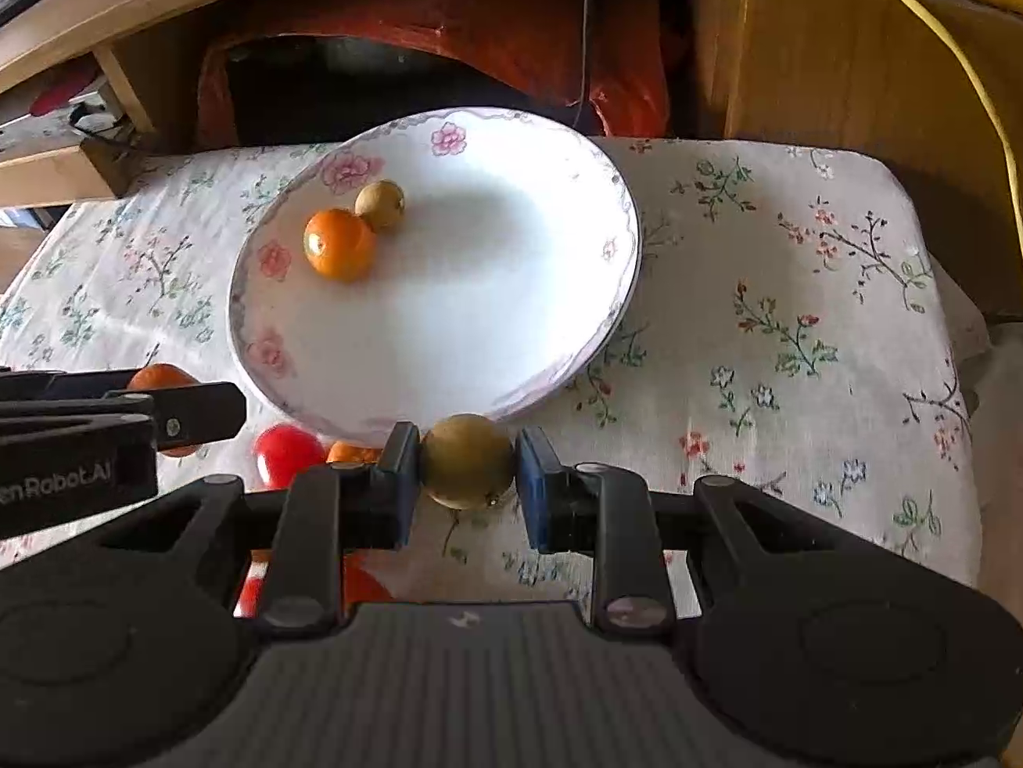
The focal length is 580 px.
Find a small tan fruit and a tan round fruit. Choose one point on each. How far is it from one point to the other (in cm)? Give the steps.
Small tan fruit: at (380, 203), depth ≈ 28.0 cm
Tan round fruit: at (465, 460), depth ≈ 13.1 cm
Difference in the image plane ≈ 9.4 cm
Depth difference = 28.0 - 13.1 = 14.9 cm
Distance = √(difference in the image plane² + depth difference²) = √(9.4² + 14.9²) = 17.6 cm
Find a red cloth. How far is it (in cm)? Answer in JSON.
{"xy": [444, 25], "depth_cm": 34.4}
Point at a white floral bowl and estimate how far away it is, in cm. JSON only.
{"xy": [537, 354], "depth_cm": 22.9}
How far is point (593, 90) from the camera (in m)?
0.38
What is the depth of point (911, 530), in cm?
15.3
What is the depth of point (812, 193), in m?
0.25
